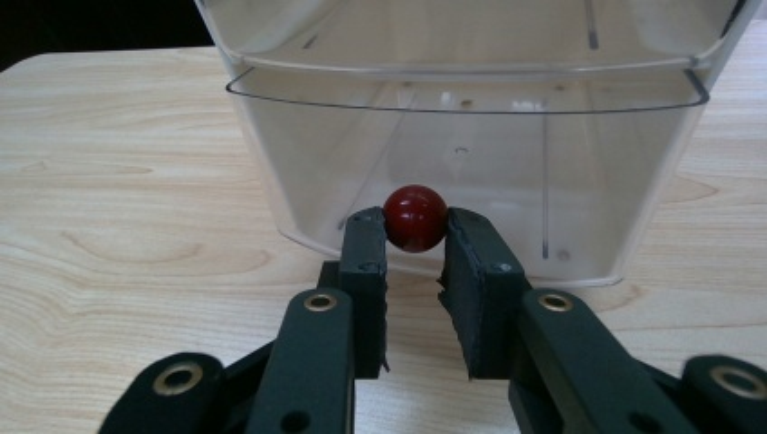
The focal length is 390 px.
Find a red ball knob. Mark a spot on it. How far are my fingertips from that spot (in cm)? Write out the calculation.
Where the fingertips would meet: pixel (413, 239), depth ≈ 11.2 cm
Red ball knob: pixel (413, 207), depth ≈ 10.3 cm
Forward = object depth - fingertip depth = 10.3 - 11.2 = -0.9 cm
Right of the fingertips ≈ -0.1 cm
Down from the fingertips ≈ -0.9 cm
Straight-line distance = √(forward² + right² + down²) = √((-0.9)² + (-0.1)² + (-0.9)²) = 1.3 cm
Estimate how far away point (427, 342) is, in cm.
15.9
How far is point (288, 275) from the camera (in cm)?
19.2
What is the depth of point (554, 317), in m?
0.067
